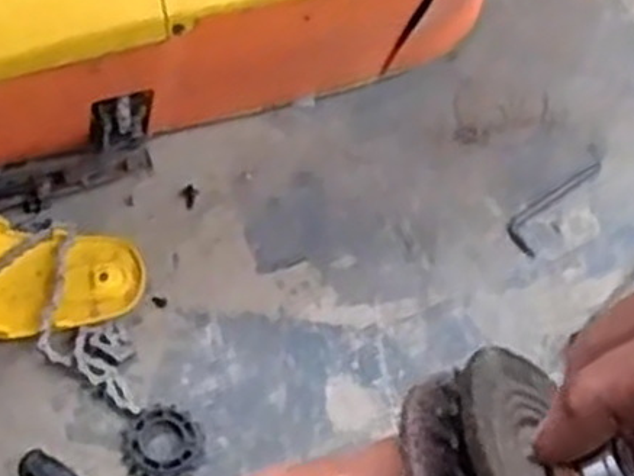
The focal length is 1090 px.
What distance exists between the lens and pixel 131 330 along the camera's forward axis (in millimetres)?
907

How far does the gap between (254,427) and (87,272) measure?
0.195 metres

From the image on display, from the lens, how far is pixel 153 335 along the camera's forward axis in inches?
35.81

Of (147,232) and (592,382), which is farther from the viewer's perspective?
(147,232)

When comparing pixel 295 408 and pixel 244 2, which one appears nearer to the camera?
pixel 244 2

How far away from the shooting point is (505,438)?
28.5cm

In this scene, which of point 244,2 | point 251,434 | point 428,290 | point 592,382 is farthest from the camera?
point 428,290

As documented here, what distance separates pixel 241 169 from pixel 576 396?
74.9 centimetres

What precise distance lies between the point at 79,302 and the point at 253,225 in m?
0.168

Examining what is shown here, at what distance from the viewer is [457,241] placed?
0.999 m

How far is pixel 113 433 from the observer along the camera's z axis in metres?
0.860

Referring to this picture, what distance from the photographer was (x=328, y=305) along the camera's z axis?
37.24 inches

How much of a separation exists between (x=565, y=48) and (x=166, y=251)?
47.9cm

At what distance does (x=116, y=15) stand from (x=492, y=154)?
0.440 metres

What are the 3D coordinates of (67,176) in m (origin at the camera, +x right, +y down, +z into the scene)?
(-0.211, -0.052, 0.910)

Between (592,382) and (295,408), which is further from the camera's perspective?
(295,408)

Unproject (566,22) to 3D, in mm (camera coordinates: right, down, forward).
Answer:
(264, -228, 1150)

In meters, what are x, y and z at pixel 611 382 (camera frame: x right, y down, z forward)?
(0.072, 0.035, 0.272)

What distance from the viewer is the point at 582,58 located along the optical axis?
1125 mm

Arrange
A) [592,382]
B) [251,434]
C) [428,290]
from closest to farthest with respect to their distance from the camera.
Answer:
[592,382], [251,434], [428,290]

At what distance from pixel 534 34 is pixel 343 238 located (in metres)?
0.342

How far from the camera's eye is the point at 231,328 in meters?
0.929

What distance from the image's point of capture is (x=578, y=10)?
3.795 feet
